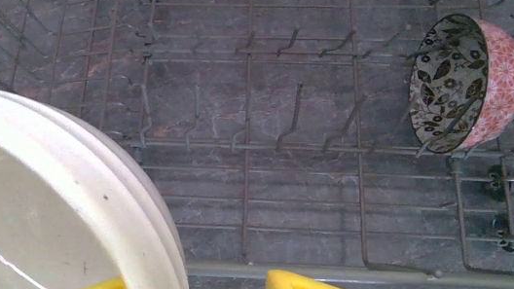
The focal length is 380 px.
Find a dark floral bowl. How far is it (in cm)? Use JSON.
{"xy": [463, 75], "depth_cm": 35.5}
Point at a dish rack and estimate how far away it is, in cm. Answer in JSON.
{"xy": [238, 47], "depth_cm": 44.2}
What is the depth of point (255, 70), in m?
0.433
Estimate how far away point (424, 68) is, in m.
0.369
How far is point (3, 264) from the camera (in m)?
0.138
